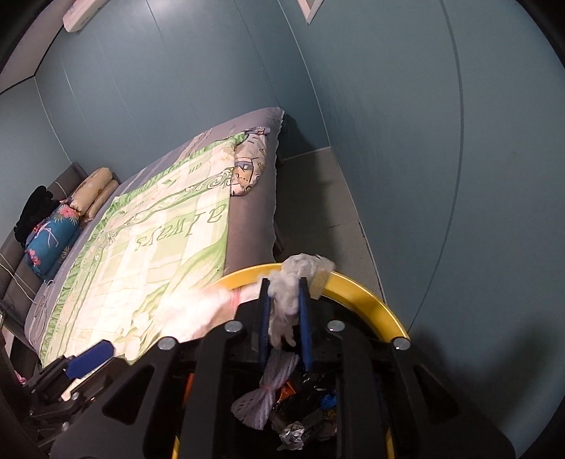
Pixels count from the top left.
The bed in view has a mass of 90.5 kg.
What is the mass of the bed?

90.5 kg

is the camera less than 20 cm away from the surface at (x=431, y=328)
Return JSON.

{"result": false}

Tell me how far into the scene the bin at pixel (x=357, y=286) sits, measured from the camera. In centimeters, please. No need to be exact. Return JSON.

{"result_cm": 19}

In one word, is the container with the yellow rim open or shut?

Open

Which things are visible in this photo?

The photo shows a bed with a patterned sheet, several pillows or cushions, a yellow-rimmed bin, a crumpled white tissue, a gripper, a tiled floor and blue-grey walls.

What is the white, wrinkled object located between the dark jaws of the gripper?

It appears to be a crumpled tissue.

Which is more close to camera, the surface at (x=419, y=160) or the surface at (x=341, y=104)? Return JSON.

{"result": "surface at (x=419, y=160)"}

